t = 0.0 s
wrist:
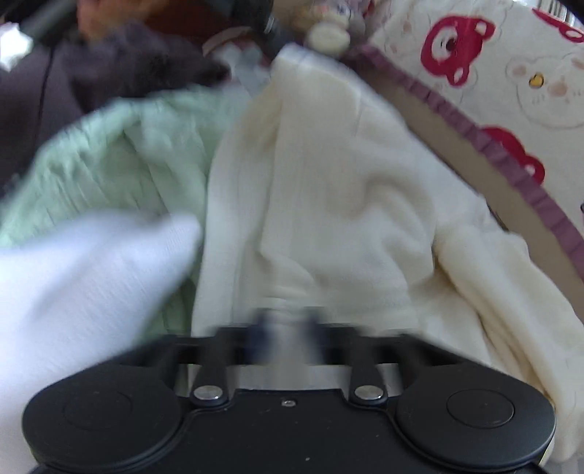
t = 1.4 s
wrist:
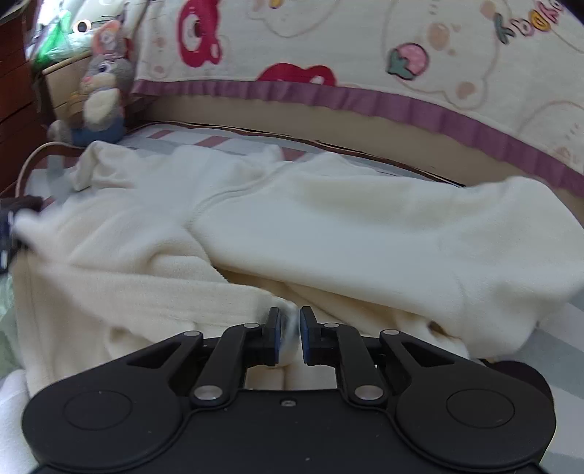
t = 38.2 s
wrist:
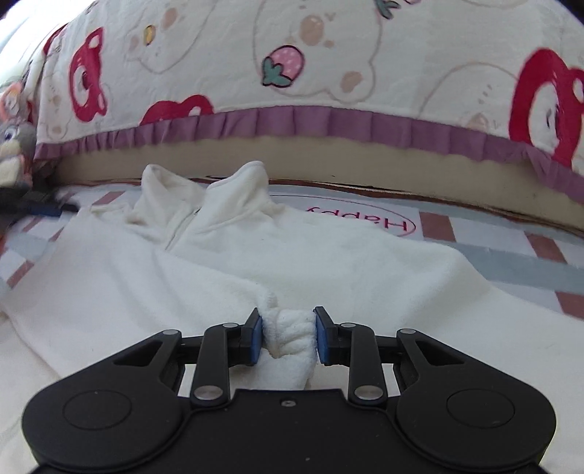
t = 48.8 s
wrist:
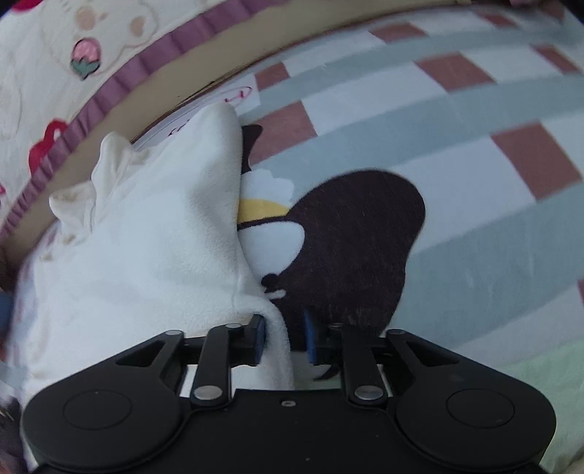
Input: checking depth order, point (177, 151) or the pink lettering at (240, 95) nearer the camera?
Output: Point (177, 151).
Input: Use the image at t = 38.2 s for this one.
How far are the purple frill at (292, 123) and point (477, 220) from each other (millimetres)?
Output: ~311 millimetres.
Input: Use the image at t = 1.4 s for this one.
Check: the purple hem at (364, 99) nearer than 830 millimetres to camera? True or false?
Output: True.
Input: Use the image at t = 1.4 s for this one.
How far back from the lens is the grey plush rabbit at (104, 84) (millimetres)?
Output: ~581 millimetres.
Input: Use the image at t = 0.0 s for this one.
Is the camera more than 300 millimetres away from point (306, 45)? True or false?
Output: True.
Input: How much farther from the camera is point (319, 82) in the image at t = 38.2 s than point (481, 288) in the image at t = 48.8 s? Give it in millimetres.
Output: 208 millimetres.
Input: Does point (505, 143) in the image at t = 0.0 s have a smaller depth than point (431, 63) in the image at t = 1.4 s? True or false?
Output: False.
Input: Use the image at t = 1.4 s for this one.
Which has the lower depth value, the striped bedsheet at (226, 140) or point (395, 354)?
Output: Point (395, 354).
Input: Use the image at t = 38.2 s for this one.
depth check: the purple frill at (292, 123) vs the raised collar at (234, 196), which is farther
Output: The purple frill.
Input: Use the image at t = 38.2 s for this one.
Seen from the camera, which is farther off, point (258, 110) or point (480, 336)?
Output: Point (258, 110).
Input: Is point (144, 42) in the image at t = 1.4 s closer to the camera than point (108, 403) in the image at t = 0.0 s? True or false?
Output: False.
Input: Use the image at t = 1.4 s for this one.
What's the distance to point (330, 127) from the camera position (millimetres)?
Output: ~489 millimetres.
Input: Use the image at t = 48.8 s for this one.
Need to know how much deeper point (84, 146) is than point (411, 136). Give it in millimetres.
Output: ~212 millimetres.
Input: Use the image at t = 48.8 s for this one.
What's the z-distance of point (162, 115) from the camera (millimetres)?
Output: ~404 millimetres.
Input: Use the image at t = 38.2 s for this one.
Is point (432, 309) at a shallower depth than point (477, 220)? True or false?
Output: True.
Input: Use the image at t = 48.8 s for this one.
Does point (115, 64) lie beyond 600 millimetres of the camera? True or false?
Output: False.
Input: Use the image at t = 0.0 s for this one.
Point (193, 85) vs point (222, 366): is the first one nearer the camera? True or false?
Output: False.
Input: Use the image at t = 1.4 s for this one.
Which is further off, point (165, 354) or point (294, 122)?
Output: Point (294, 122).
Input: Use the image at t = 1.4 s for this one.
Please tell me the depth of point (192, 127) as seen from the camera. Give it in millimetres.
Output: ~683 millimetres.
